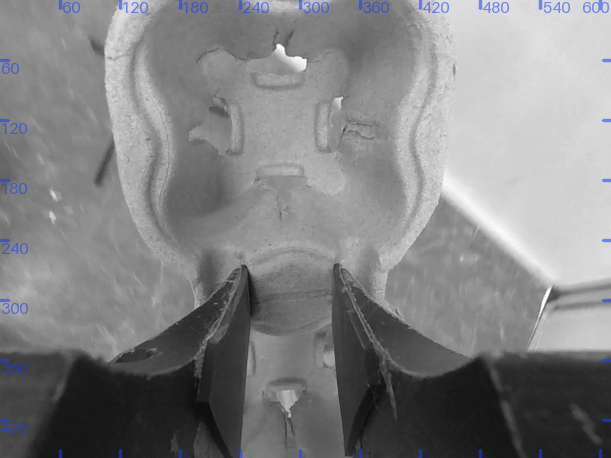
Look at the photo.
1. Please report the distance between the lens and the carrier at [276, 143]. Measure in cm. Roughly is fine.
I'd say 17 cm.
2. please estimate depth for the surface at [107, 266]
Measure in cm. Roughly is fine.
The surface at [107, 266] sits about 45 cm away.
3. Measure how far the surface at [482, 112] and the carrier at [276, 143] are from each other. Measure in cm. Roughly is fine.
Around 43 cm, point to point.
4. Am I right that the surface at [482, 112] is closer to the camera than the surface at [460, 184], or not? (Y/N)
Y
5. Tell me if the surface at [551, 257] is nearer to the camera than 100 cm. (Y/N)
Y
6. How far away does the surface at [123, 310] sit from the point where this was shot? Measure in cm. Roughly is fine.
The surface at [123, 310] sits about 44 cm away.
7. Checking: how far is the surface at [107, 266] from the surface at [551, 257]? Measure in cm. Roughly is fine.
Roughly 61 cm.
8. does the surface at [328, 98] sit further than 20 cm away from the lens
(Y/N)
N
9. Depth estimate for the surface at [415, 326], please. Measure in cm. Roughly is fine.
Maybe 55 cm.
